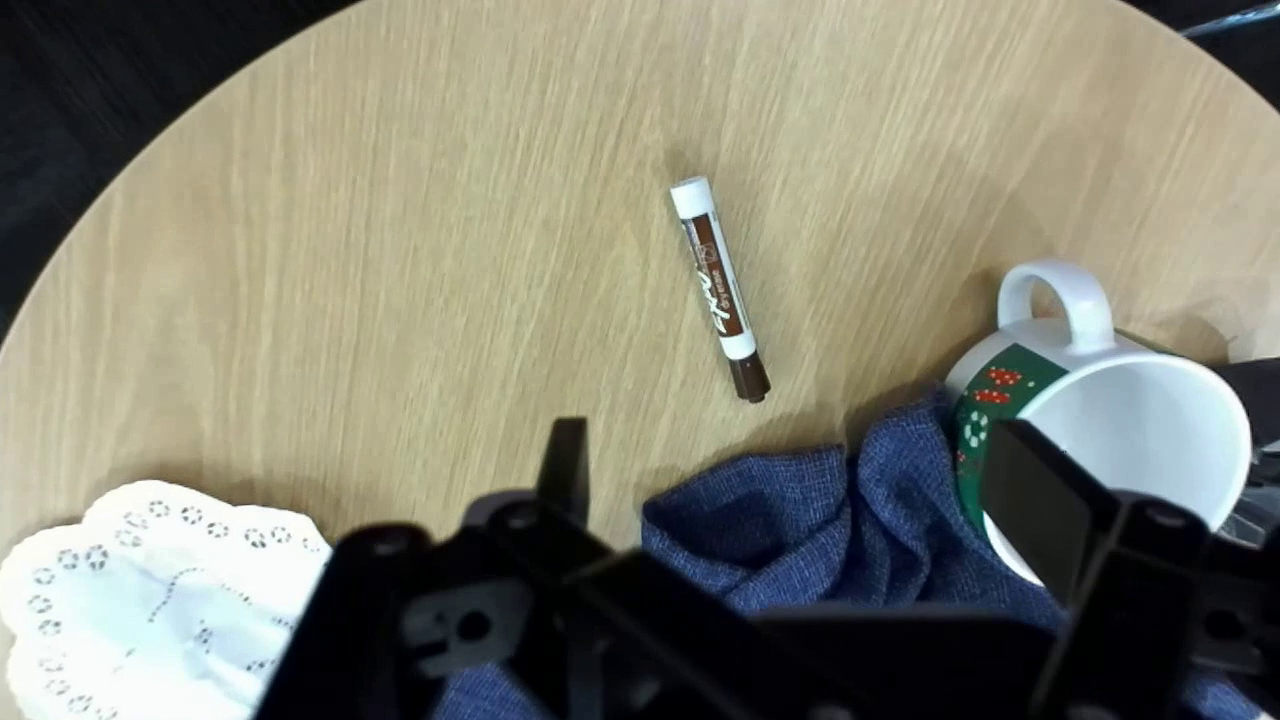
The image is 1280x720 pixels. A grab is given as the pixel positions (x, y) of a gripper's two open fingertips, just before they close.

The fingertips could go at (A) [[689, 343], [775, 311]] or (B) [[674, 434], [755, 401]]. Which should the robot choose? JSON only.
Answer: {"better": "A", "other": "finger_hits_object"}

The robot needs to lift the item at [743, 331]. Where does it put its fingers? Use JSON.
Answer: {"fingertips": [[685, 306], [757, 280]]}

